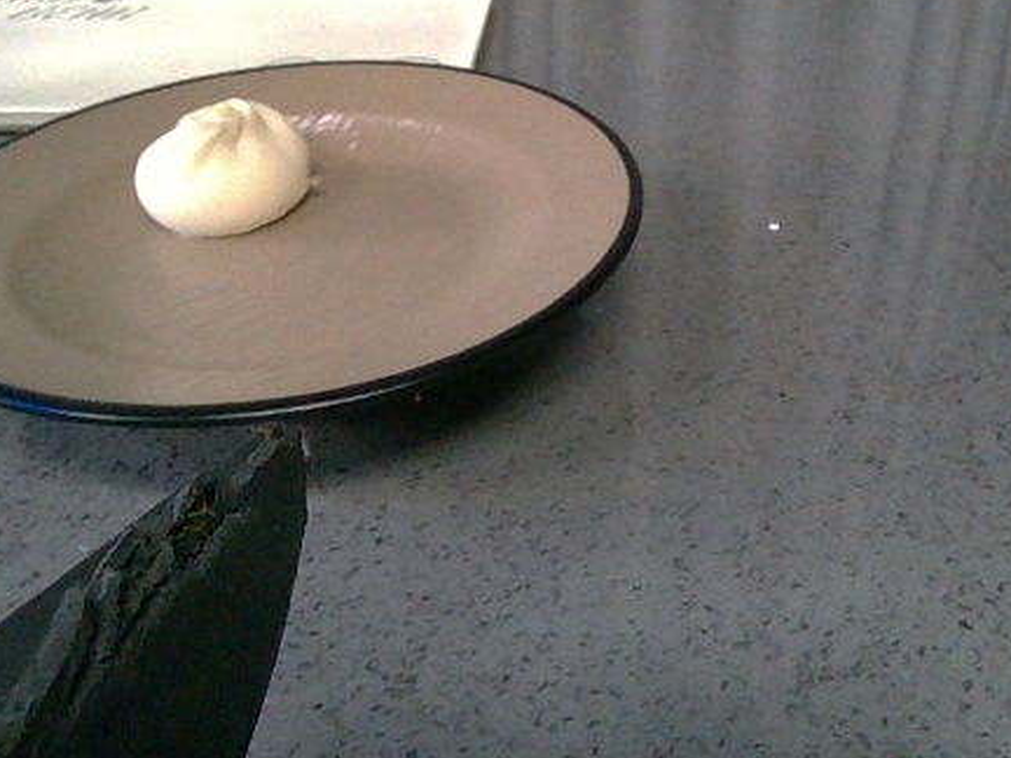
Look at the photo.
> Of two statements, 'the cream-white bun is left of the centre' and 'the cream-white bun is right of the centre', which is true, the first or the second?
The first.
> To centre the cream-white bun by trimming the frame, which side should I trim, left or right?
Right.
